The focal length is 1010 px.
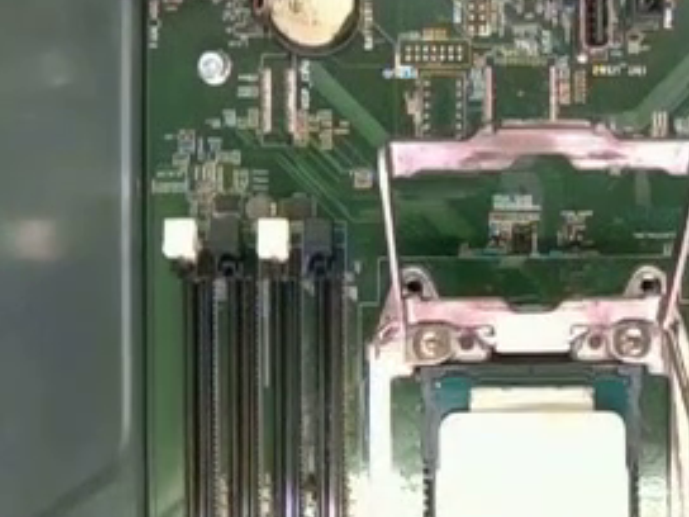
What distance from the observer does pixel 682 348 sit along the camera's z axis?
0.757 ft

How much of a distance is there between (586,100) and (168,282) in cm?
10.8

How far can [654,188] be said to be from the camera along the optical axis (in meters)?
0.231

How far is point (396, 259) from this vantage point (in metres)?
0.233

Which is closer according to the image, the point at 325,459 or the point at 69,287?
the point at 69,287

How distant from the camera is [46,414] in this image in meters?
0.203

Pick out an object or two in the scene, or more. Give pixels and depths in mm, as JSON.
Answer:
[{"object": "cpu", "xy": [528, 497], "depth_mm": 230}]

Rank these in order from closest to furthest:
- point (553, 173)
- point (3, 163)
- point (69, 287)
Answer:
1. point (3, 163)
2. point (69, 287)
3. point (553, 173)

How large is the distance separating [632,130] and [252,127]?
0.091 m

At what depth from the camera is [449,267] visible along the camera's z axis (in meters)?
0.239

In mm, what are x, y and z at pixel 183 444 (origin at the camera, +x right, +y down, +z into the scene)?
(-37, 44, 247)

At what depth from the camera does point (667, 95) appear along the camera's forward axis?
22.9 cm

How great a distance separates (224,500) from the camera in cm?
24.7

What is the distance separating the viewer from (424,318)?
0.778 ft

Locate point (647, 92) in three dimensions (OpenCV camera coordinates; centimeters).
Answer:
(7.2, -3.9, 23.0)

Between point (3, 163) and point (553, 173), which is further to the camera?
point (553, 173)

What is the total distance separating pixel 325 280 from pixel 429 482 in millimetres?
53

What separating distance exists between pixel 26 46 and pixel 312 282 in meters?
0.083
